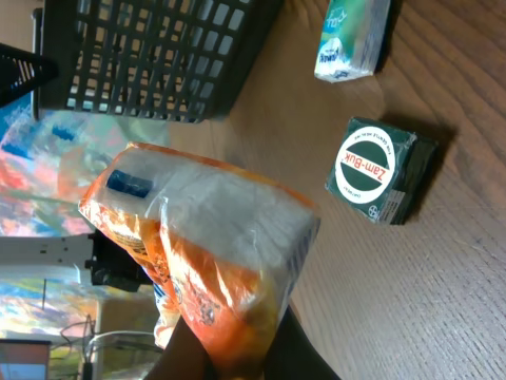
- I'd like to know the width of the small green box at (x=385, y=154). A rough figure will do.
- approx. 64 mm
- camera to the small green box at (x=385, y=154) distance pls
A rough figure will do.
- approx. 231 mm
